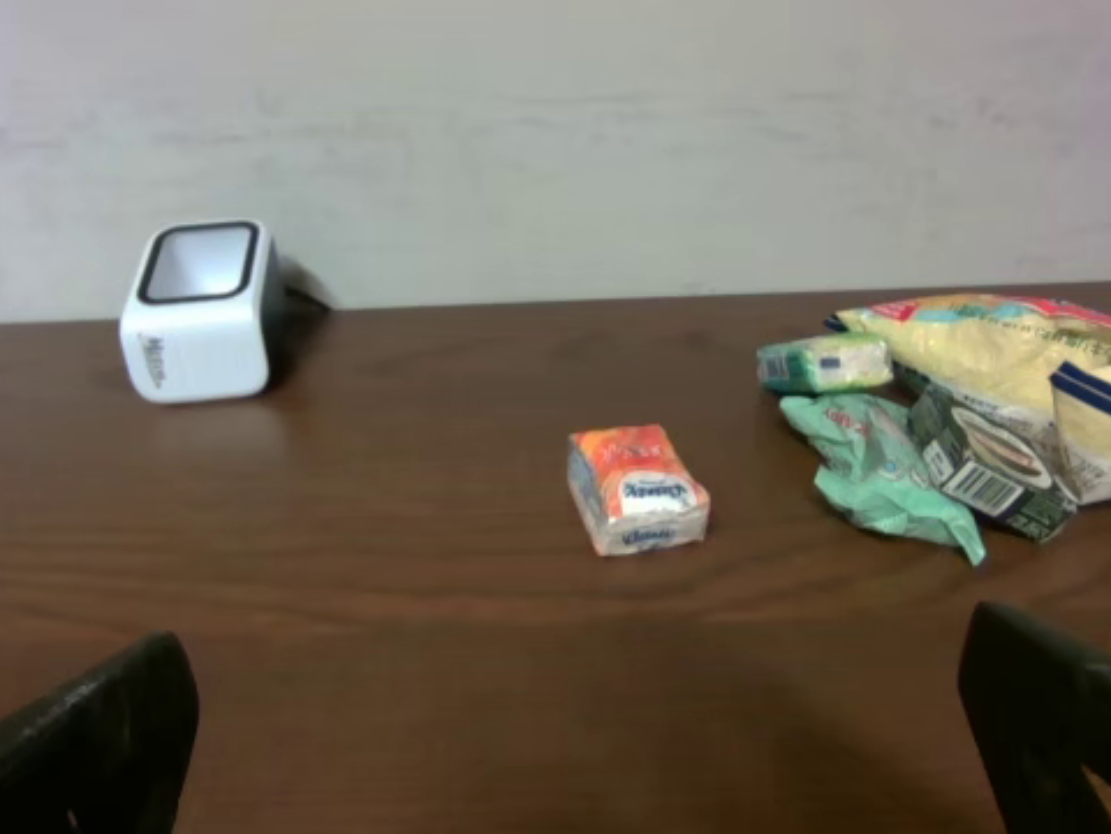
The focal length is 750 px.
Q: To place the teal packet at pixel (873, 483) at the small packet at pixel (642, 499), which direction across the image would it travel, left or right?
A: left
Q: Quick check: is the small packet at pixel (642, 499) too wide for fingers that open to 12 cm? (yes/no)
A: no
